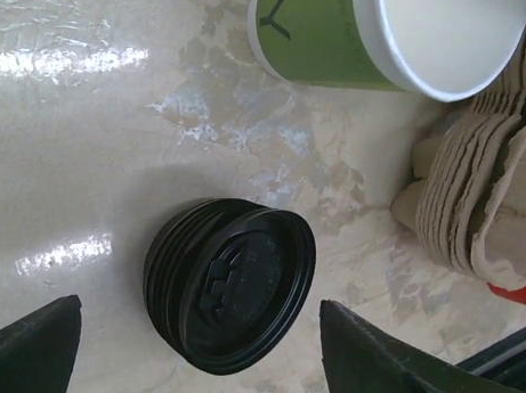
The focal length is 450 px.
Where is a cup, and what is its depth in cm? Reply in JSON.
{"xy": [414, 24], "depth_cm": 16.2}
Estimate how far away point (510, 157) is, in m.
0.248
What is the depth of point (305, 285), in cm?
26.1
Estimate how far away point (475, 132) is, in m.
0.268
